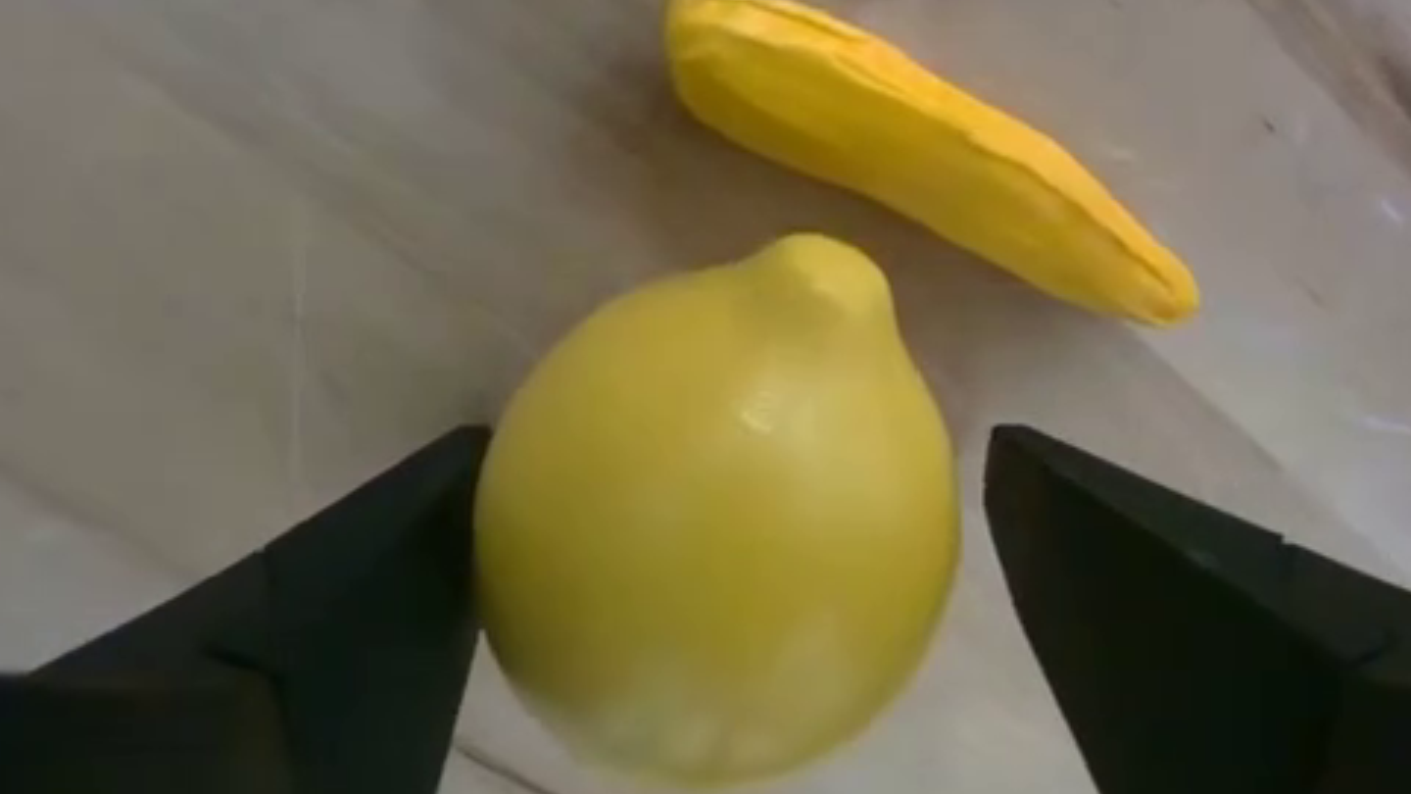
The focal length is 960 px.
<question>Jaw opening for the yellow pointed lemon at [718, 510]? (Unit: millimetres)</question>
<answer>44 mm, roughly.</answer>
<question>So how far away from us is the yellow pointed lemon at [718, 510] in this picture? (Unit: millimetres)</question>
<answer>Depth: 76 mm.</answer>
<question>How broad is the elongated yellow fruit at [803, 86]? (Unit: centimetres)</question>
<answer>About 1.2 cm across.</answer>
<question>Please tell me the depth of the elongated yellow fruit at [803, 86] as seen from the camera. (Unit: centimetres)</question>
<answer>8.6 cm from the camera.</answer>
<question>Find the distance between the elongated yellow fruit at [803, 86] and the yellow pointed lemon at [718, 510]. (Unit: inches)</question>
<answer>Around 1.5 in.</answer>
